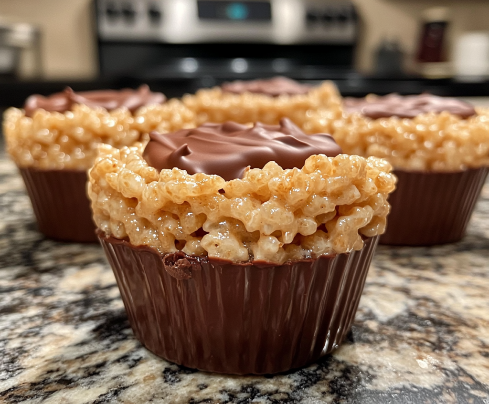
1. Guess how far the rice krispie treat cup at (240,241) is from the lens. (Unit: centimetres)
Maybe 18.6 centimetres.
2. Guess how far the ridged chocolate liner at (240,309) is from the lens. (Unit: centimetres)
Maybe 19.2 centimetres.
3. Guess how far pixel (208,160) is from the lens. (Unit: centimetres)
Maybe 19.3 centimetres.
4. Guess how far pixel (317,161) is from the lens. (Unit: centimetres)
Maybe 18.7 centimetres.
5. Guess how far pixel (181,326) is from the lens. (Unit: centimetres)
Maybe 19.8 centimetres.
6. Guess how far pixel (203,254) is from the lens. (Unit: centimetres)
Maybe 18.7 centimetres.
